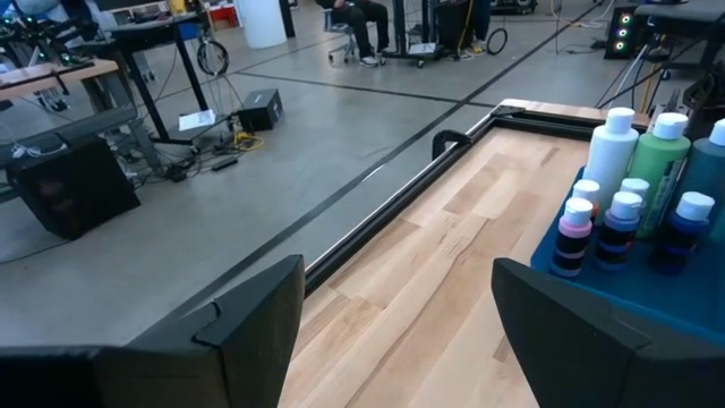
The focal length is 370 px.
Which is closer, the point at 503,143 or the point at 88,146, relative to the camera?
the point at 503,143

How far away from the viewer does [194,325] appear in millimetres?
65

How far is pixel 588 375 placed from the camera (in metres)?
0.067

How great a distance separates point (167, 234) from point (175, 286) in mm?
517

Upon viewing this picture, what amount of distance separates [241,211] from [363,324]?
204.1cm

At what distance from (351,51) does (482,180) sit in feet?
15.733

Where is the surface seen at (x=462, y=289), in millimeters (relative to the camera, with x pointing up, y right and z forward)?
(-102, 120, 455)

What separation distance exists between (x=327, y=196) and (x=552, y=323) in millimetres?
2254

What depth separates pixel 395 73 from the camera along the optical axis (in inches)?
166.33

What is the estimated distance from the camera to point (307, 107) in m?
3.695

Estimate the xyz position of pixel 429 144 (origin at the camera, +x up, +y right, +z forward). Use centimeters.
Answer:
(46.1, 47.0, 269.1)

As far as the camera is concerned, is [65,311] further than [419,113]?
No

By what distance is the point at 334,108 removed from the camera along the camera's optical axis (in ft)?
11.696

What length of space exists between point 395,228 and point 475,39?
469.8cm

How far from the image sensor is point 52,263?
211.1cm

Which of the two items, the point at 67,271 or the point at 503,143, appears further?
the point at 67,271

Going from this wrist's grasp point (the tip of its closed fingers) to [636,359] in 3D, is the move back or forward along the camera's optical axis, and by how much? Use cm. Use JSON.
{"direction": "back", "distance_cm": 5.3}

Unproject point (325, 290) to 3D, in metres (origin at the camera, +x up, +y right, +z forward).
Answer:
(-0.109, -0.053, 0.482)

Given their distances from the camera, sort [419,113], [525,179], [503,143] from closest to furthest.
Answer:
1. [525,179]
2. [503,143]
3. [419,113]

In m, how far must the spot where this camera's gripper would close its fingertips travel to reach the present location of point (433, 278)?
0.383

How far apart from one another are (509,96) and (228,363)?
3567mm

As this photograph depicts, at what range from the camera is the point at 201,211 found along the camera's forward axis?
7.807 ft

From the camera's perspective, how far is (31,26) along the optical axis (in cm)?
233.4

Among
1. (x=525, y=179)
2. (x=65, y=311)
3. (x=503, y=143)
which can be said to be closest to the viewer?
(x=525, y=179)

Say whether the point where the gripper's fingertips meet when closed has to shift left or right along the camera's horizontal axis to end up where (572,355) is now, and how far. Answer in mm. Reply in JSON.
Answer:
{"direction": "right", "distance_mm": 31}

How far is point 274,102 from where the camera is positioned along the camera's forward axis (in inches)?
137.13

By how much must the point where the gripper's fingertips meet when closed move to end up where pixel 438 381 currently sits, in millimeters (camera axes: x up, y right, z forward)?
(-154, 63, 254)
